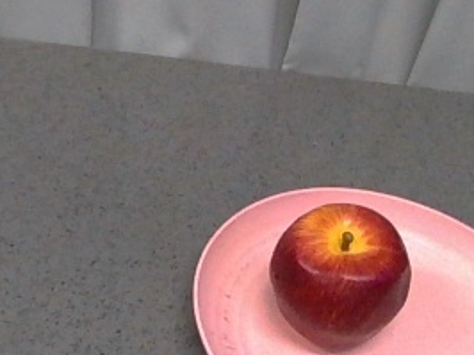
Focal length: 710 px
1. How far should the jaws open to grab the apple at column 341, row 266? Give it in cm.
8 cm
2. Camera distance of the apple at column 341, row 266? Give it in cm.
40 cm
